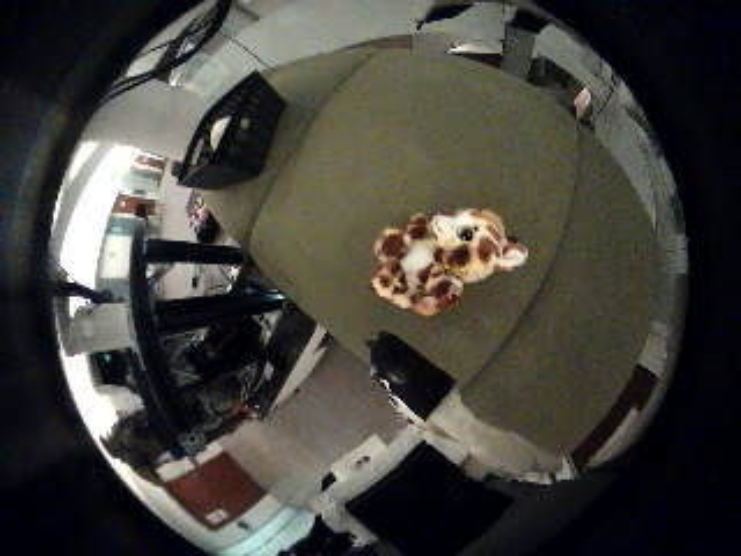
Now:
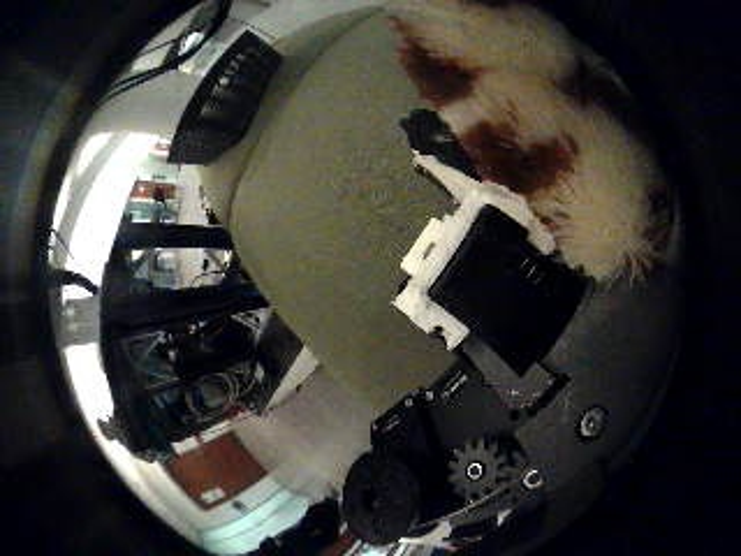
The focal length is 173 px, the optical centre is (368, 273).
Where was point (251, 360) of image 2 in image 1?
[260, 359]
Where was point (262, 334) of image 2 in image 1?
[271, 336]
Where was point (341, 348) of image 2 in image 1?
[350, 318]
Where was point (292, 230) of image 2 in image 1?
[316, 250]
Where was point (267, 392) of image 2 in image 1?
[273, 392]
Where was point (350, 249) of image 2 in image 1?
[354, 260]
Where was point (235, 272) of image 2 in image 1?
[242, 285]
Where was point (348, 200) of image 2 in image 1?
[352, 234]
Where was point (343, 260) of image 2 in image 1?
[351, 267]
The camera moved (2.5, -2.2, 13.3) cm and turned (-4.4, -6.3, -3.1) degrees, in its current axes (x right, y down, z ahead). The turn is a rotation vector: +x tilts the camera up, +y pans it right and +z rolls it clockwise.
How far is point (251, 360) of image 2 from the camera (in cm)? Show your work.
Same point in image 1: (260, 359)
Lens distortion: too large to triangulate
Depth by eye ≈ 43.5 cm
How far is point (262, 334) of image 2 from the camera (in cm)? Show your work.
Same point in image 1: (271, 336)
Lens distortion: too large to triangulate
Depth by eye ≈ 41.0 cm
